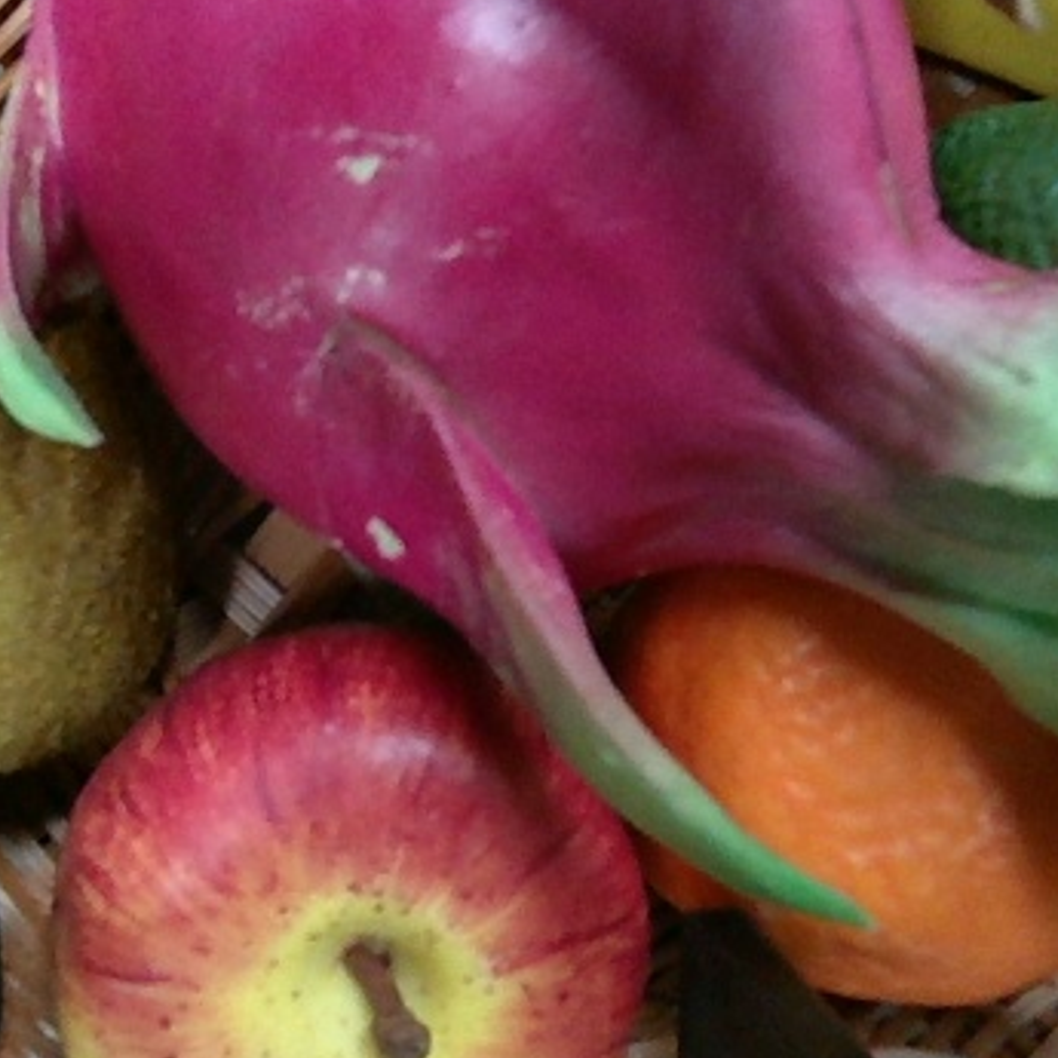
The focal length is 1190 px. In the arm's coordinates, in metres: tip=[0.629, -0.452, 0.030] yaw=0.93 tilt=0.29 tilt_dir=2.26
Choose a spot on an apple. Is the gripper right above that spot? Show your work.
Apple: pixel (357, 943)
Where the gripper would land: (349, 953)
Error right in the image: about 0.000 m
Error up in the image: about 0.008 m
Image right, in the arm's axes = (cos(yaw), sin(yaw)) = (cos(0.93), sin(0.93)) = (0.598, 0.802)
Image up, in the arm's axes = (-sin(yaw), cos(yaw)) = (-0.802, 0.598)
Move = error right * image right + error up * image up = 0.000 * (0.598, 0.802) + 0.008 * (-0.802, 0.598) = (-0.006, 0.005) m
New position = tip + move = (0.629, -0.452) + (-0.006, 0.005) = (0.623, -0.447) m
Length of the move = sqrt((-0.006)^2 + 0.005^2) = 0.008 m
Lined up (within 0.02 m)? 0.008 < 0.02, so yes
